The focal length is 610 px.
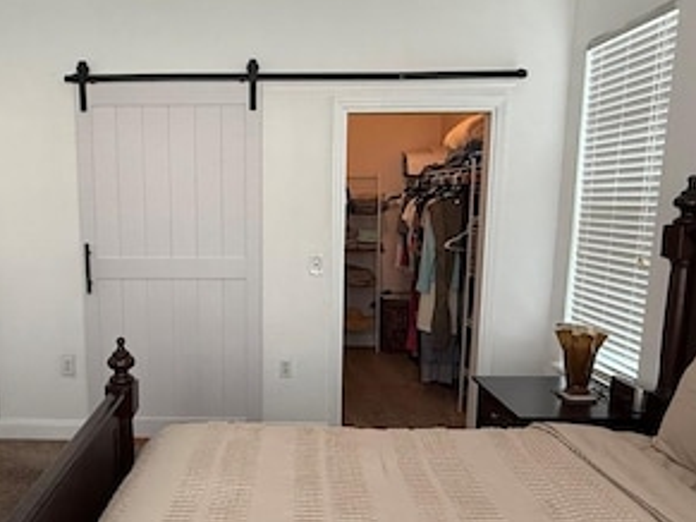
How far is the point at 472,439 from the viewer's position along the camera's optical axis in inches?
77.1

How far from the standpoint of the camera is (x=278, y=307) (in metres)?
3.48

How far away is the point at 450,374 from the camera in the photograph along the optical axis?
471 cm

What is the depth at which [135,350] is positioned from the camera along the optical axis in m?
3.38

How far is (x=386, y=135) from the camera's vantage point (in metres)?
5.91

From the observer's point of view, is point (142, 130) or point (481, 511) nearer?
point (481, 511)

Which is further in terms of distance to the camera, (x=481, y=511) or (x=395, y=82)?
(x=395, y=82)

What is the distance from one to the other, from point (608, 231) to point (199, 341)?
2.16m

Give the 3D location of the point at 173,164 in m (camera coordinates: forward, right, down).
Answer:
(3.32, -1.00, -0.53)

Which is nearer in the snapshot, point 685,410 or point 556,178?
point 685,410

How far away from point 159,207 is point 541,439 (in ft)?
7.58

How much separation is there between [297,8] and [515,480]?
8.67ft

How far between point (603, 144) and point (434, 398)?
2.09 m

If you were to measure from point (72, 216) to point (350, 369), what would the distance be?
8.73ft

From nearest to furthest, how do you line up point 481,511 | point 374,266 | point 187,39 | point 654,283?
point 481,511 → point 654,283 → point 187,39 → point 374,266

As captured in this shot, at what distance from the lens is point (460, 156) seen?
456 cm

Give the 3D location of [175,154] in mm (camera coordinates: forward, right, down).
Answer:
(3324, -985, -586)

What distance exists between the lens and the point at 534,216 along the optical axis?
11.7 ft

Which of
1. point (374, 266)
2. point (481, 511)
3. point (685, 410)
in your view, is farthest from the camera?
point (374, 266)

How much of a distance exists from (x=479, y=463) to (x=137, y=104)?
2.58 metres

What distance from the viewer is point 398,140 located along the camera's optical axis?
5.93 m

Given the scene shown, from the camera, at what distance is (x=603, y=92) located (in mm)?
3209

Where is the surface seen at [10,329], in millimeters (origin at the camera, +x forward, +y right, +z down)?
(3276, -1993, 404)
